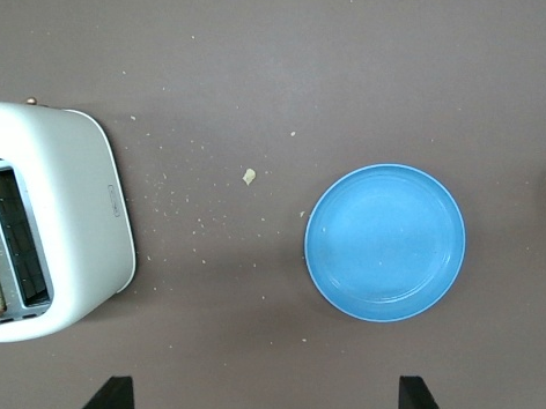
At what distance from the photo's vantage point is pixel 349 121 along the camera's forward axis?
55.0 centimetres

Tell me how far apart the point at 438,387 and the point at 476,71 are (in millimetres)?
415

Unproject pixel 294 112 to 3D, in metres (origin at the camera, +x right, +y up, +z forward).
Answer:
(0.027, 0.112, 0.551)

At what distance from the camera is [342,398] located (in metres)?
0.592

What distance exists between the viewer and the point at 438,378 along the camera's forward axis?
584mm

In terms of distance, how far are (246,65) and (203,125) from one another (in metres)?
0.090

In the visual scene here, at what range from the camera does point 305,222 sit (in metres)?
0.566

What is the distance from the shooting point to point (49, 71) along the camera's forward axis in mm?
555

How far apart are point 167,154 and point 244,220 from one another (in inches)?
4.93

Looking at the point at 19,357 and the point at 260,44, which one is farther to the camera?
the point at 19,357

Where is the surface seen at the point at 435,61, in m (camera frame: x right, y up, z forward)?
(0.198, 0.174, 0.538)

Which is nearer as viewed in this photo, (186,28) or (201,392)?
(186,28)

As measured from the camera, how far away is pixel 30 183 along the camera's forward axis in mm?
406

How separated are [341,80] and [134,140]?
0.865 ft

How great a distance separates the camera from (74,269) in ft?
1.390

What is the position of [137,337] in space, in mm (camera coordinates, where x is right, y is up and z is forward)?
(-178, -175, 592)

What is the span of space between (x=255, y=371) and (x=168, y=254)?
0.193 m

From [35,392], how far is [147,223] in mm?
280

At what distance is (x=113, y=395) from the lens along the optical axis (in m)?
0.135

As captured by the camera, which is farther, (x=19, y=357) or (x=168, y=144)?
(x=19, y=357)

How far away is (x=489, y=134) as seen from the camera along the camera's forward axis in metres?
0.546
